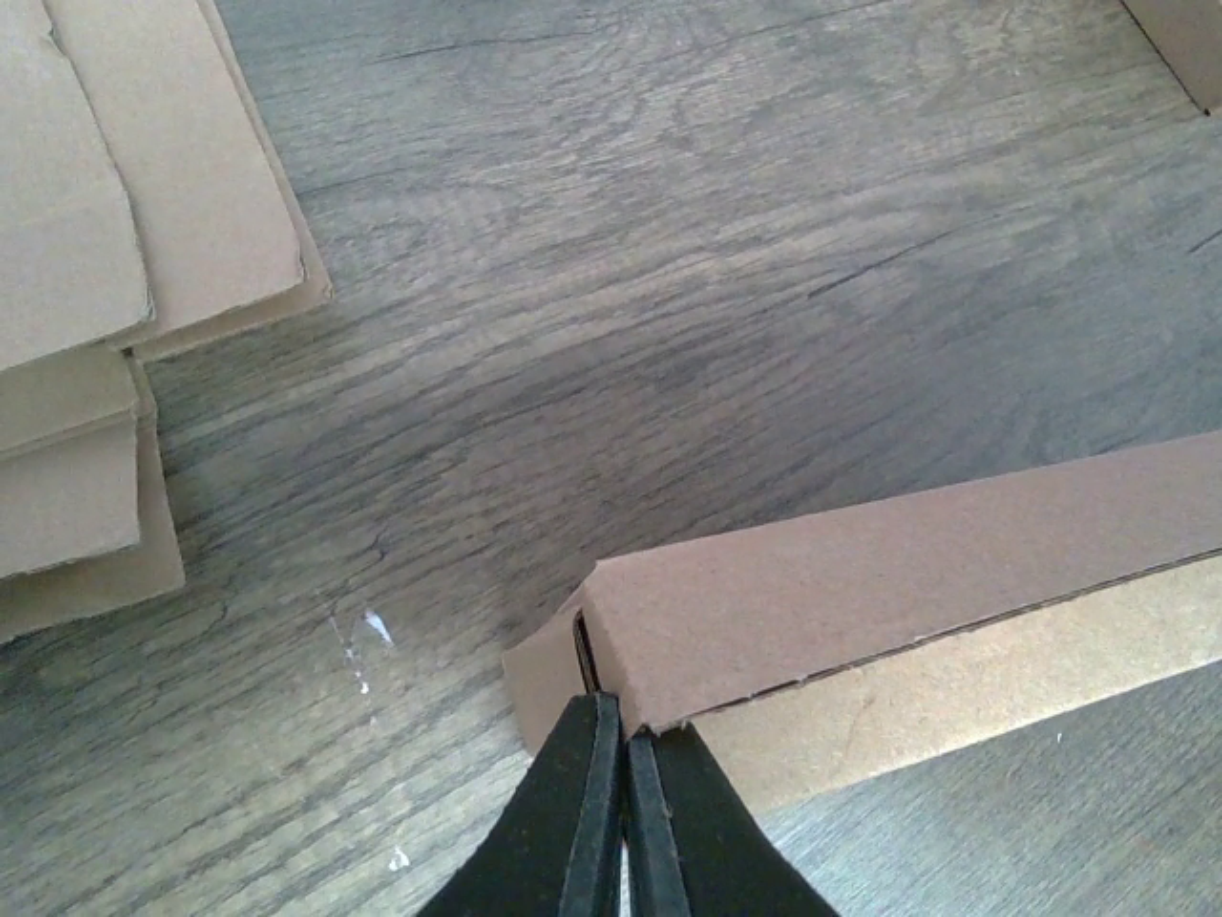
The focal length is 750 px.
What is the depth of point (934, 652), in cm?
10.0
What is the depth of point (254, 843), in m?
0.20
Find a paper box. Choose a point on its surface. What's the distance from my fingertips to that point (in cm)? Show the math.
Where the fingertips would meet: pixel (623, 737), depth ≈ 9.5 cm
Paper box: pixel (837, 648), depth ≈ 9.5 cm
Forward = object depth − fingertip depth = 9.5 − 9.5 = 0.0 cm
Right of the fingertips ≈ 2.7 cm
Down from the fingertips ≈ -1.1 cm
Straight-line distance = √(forward² + right² + down²) = √(0.0² + 2.7² + (-1.1)²) = 2.9 cm
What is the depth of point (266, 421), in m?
0.23
